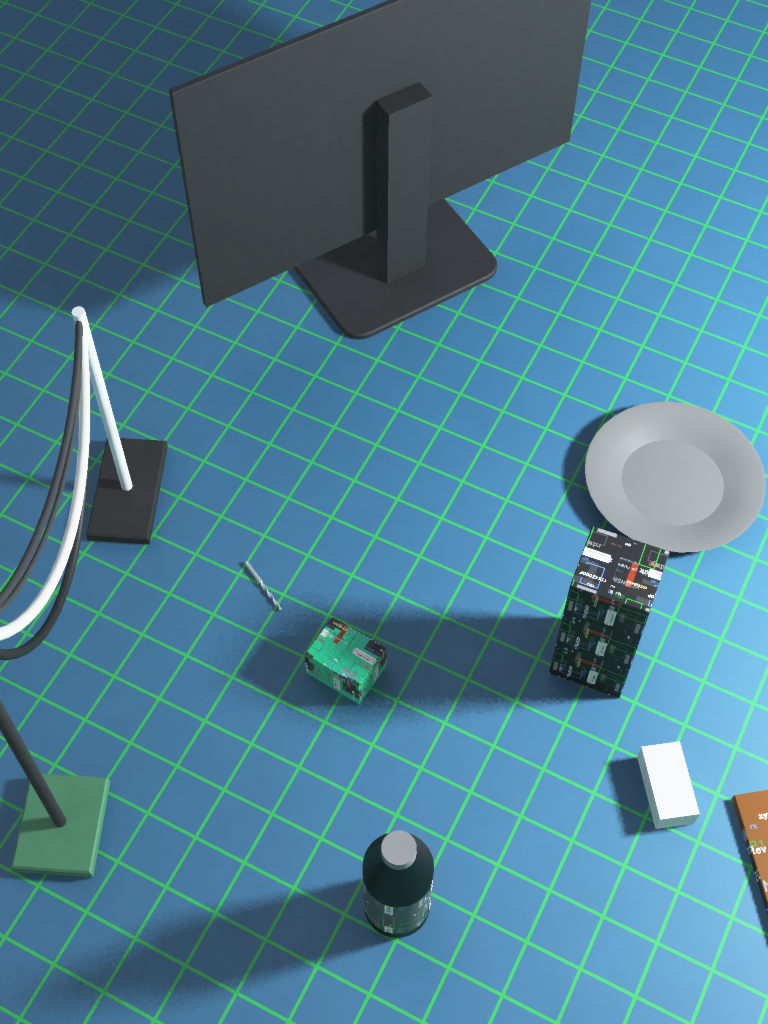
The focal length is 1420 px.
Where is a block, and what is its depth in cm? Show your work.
Position in the image: (668, 785)
Edge pixels: (658, 745), (678, 825)
Size in pixels = √((678 - 658)² + (825 - 745)²) = 82 px
Real size ≈ 7.8 cm
Depth = focal length × real size / size in pixels = 1420 × 7.8 / 82 = 135.1 cm
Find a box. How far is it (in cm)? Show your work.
Position in the image: (607, 610)
Edge pixels: (567, 599), (644, 624)
Size in pixels = √((644 - 567)² + (624 - 599)²) = 81 px
Real size ≈ 7.4 cm
Depth = focal length × real size / size in pixels = 1420 × 7.4 / 81 = 129.7 cm
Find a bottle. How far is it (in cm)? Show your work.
Position in the image: (397, 884)
Edge pixels: (363, 884), (432, 884)
Size in pixels = 432 - 363 = 69 px
Real size ≈ 6.0 cm
Depth = focal length × real size / size in pixels = 1420 × 6.0 / 69 = 123.5 cm
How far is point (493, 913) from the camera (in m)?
1.337
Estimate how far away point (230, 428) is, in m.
1.628
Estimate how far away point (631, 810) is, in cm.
139.0
